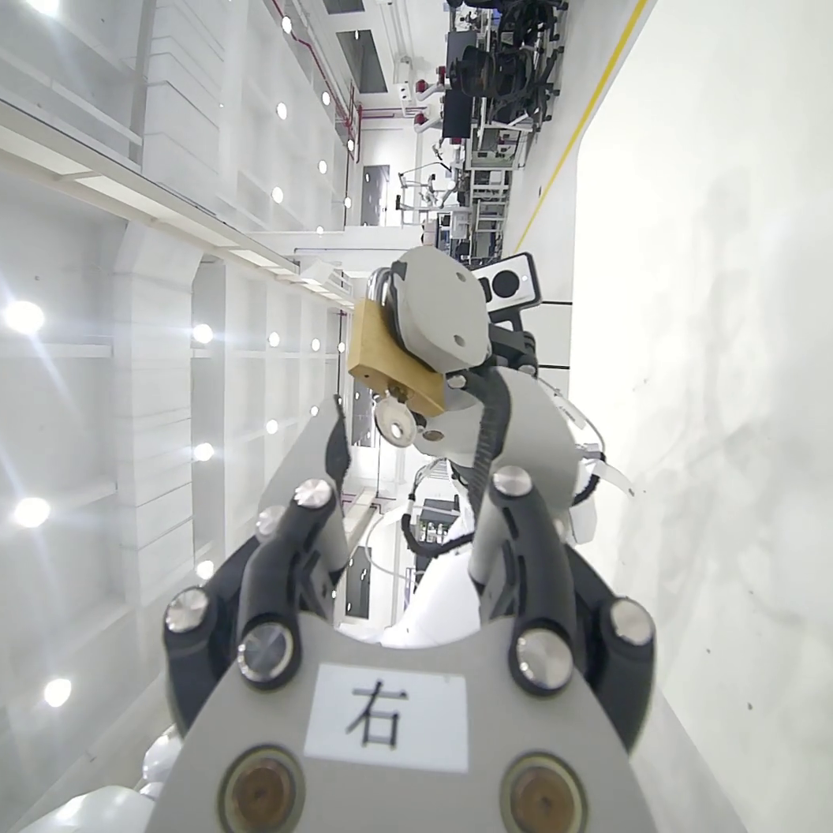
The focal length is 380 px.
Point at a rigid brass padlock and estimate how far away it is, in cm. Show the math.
Location: (386, 353)
Edges: (352, 323), (431, 416)
Size in the image = √((431 − 352)² + (416 − 323)²) = 122 px
True size ≈ 5.5 cm
Distance from the camera = focal length × true size ÷ size in the image = 380 × 5.5 ÷ 122 = 17.1 cm
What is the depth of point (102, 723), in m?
3.361
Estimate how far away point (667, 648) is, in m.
0.302
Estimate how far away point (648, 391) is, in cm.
36.4
